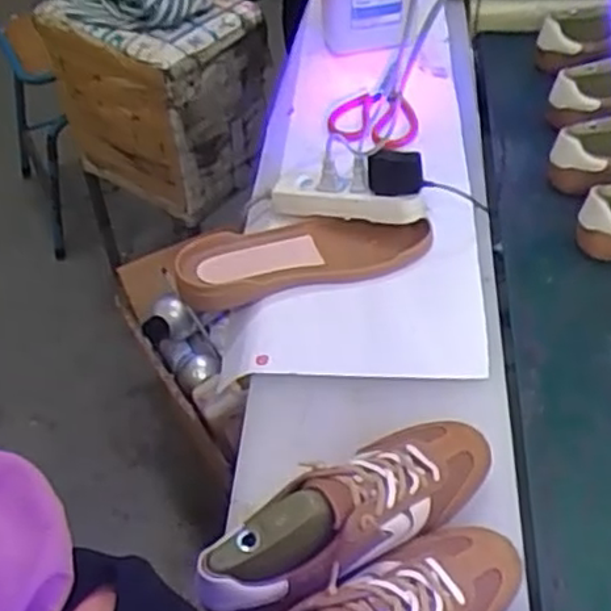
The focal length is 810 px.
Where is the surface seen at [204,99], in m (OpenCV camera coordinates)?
(-0.188, -0.384, 1.507)

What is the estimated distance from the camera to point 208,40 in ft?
4.810

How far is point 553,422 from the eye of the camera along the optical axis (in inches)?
30.92

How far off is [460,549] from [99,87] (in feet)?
4.154

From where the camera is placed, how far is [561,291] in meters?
0.890

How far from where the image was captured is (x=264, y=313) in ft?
2.795

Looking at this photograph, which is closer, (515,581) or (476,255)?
(515,581)

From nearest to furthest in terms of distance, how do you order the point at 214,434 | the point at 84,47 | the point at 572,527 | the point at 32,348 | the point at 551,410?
the point at 572,527 < the point at 551,410 < the point at 214,434 < the point at 84,47 < the point at 32,348

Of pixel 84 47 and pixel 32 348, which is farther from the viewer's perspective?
pixel 32 348

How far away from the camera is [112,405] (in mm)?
1759

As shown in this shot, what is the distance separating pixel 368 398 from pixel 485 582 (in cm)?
22.5

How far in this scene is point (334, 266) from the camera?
0.873 meters

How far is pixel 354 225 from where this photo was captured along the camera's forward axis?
89.9cm

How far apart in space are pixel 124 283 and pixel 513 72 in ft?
2.797

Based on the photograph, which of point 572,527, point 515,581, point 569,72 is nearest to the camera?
point 515,581

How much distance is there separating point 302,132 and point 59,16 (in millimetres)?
762

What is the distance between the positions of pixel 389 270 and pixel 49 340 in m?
1.353

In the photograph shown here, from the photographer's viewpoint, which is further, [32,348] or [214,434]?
[32,348]

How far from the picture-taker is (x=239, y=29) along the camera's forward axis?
4.948 feet

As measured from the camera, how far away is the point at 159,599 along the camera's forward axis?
381 millimetres

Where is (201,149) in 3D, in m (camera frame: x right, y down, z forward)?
(-0.202, -0.305, 1.581)

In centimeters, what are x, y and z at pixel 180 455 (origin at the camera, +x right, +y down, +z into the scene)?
(-25.8, 31.0, 167.9)

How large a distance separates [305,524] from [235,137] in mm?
1182
